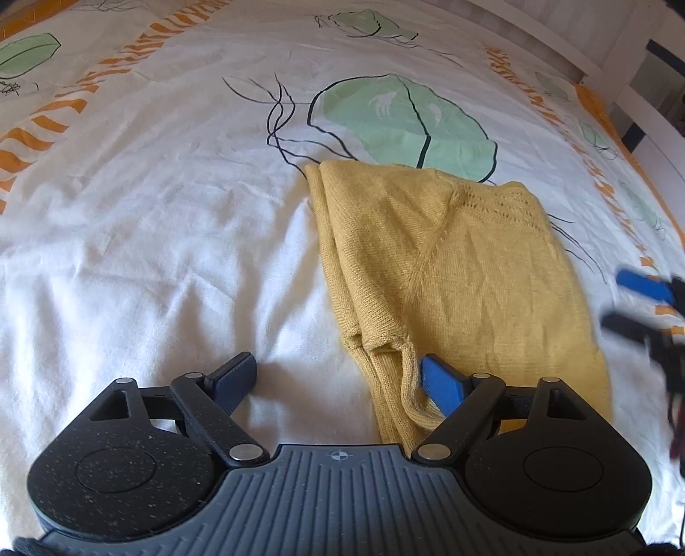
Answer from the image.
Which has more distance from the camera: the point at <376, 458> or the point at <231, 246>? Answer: point at <231, 246>
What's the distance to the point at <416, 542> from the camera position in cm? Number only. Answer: 3.9
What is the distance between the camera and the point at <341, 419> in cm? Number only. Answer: 14.4
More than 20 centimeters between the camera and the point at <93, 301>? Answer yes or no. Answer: No.
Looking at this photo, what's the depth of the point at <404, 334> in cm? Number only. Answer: 14.4
